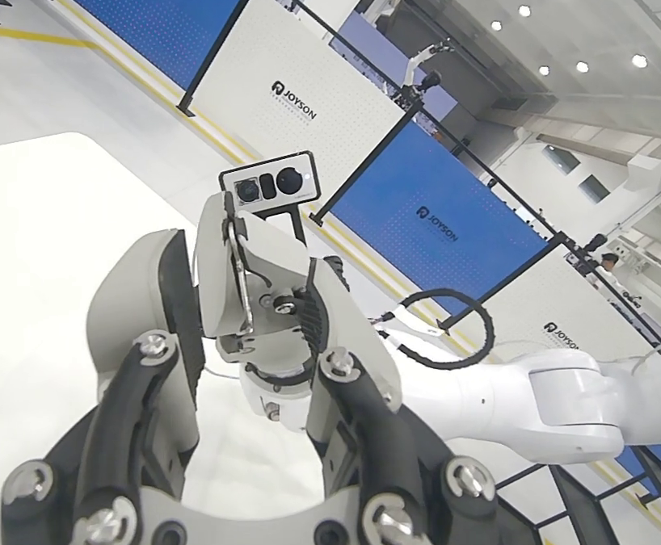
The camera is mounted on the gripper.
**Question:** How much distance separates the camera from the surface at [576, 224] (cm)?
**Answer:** 594 cm

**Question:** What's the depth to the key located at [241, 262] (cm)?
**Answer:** 15 cm

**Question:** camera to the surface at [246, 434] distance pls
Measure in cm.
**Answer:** 43 cm

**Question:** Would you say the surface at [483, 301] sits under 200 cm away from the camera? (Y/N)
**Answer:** N

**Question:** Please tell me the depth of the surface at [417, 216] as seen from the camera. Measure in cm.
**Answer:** 334 cm

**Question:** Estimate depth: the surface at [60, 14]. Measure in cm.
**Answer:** 260 cm

